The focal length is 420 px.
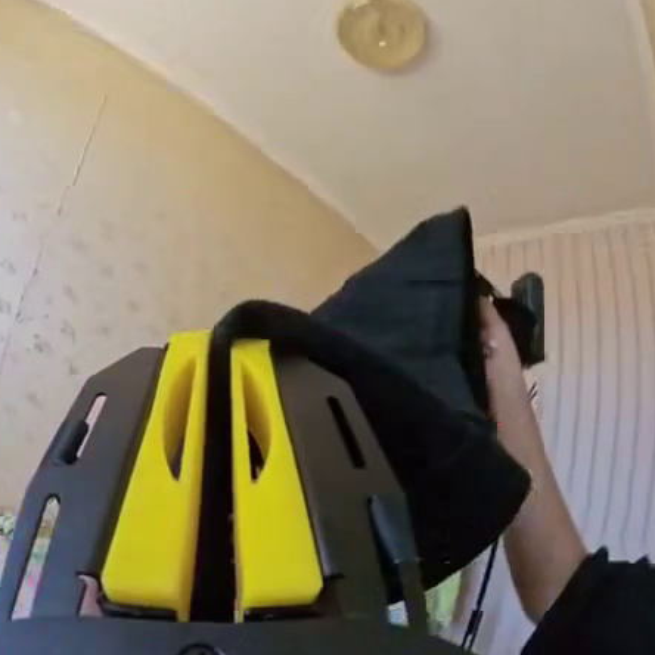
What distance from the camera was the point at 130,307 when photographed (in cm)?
185.6

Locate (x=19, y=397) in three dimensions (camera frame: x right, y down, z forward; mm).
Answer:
(-1327, 308, 1468)

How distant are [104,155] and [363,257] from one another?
1.836 metres

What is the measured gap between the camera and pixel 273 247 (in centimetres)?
247.4

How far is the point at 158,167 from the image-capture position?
197.9 centimetres

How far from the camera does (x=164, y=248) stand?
1.987 m

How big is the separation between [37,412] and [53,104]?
1529 mm

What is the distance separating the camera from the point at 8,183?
4.729 ft

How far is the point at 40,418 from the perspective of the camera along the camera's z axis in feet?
5.022

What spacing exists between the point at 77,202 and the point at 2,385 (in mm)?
932

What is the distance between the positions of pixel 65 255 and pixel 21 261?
211 millimetres

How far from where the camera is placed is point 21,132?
1478 mm

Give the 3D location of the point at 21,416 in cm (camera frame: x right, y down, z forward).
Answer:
(-132.6, 39.7, 146.8)

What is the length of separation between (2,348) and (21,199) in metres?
0.695

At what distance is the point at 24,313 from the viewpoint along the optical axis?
58.96 inches

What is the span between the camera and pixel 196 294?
2.108 metres

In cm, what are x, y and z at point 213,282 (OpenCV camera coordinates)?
(-60.6, -24.6, 217.7)
